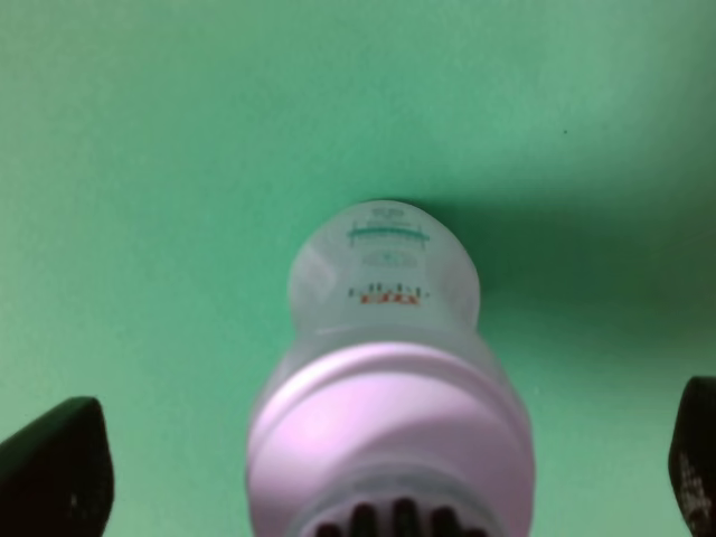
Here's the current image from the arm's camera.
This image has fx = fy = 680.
How far off is pixel (x=394, y=24) from whoever took this picture (inches)?

7.6

Pixel (x=159, y=491) or pixel (x=422, y=195), farther from camera?

pixel (x=159, y=491)

Work out how far pixel (x=159, y=491) is from pixel (x=225, y=349). (Unit: inches)

2.3

What's the distance to pixel (x=142, y=310) from the camera position (inches)?

8.6

What's the distance from my viewpoint to pixel (x=281, y=200) (inches)?

8.2

I'd like the distance from the camera to pixel (x=530, y=115). (Unit: inches)

7.8

